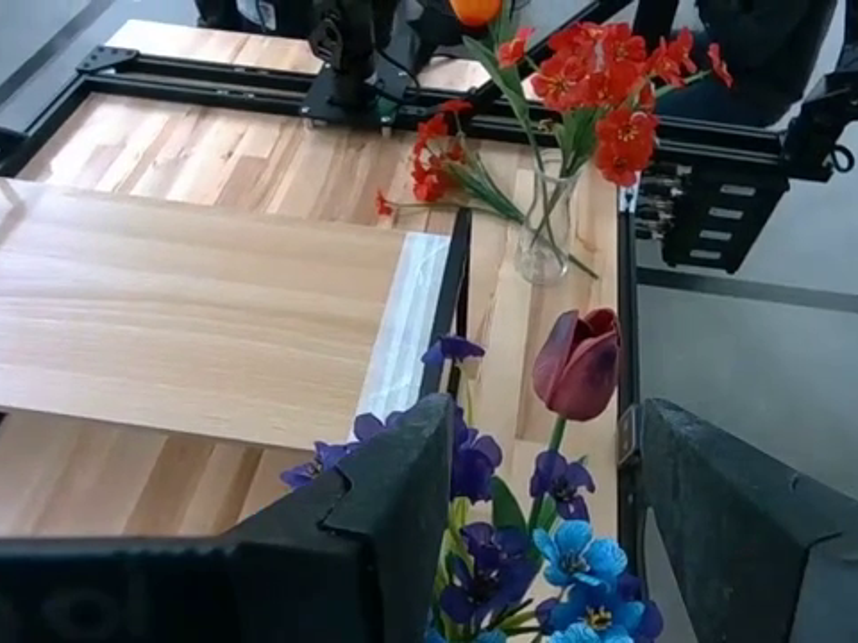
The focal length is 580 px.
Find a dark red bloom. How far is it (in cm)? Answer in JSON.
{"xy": [576, 363], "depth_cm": 22.6}
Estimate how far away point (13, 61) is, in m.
2.156
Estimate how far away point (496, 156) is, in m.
0.760
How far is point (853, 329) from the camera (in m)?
1.742
